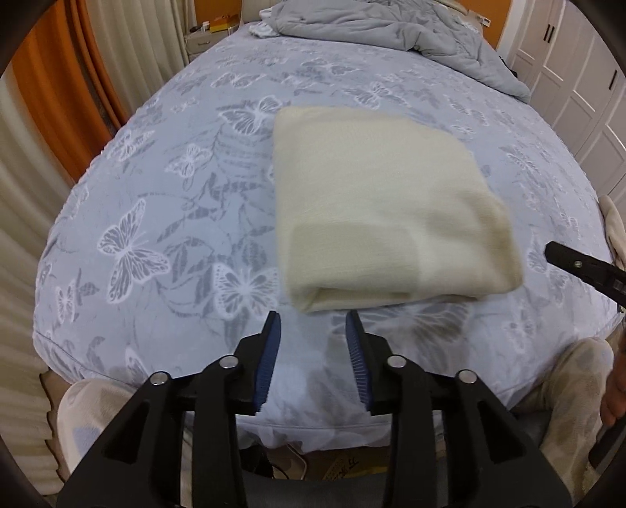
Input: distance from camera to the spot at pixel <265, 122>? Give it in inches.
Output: Somewhere near 14.0 in.
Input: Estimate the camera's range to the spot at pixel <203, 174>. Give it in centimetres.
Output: Depth: 29.3 cm.
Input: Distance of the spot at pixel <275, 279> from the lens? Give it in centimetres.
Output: About 23.3 cm from the camera.
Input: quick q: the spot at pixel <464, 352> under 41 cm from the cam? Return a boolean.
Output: true
